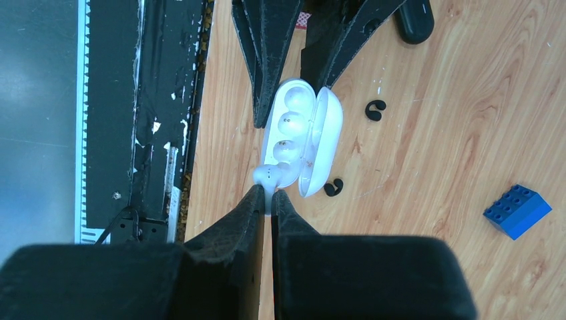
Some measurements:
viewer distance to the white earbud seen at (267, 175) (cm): 14.2
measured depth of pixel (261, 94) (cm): 16.2
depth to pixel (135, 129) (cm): 34.5
